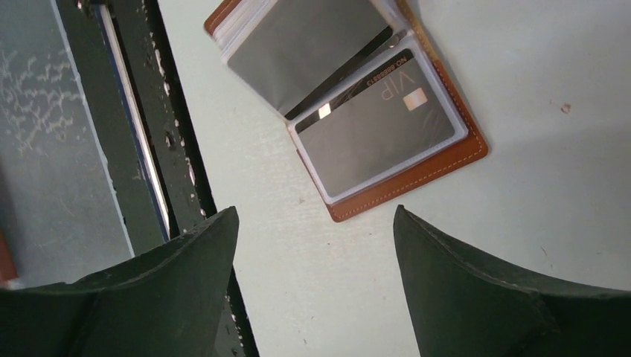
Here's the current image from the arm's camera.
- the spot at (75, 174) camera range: 0.37 m
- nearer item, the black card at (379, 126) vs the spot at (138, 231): the black card at (379, 126)
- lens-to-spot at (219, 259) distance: 0.12 m
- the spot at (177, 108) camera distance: 0.28 m
